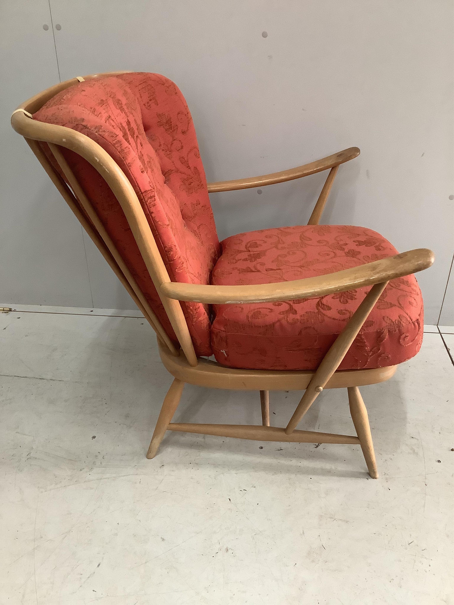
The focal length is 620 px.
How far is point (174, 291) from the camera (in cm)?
124.7
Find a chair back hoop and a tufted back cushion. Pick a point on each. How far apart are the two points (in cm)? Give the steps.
Chair back hoop: pixel (98, 229), depth ≈ 126.0 cm
Tufted back cushion: pixel (152, 175), depth ≈ 134.1 cm
Gap across the image ≈ 16.2 cm
Depth gap = 134.1 − 126.0 = 8.1 cm
Distance = √(gap across the image² + depth gap²) = √(16.2² + 8.1²) = 18.1 cm
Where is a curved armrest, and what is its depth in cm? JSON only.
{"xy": [306, 284], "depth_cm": 121.1}
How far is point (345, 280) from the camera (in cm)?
119.9
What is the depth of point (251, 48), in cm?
176.5
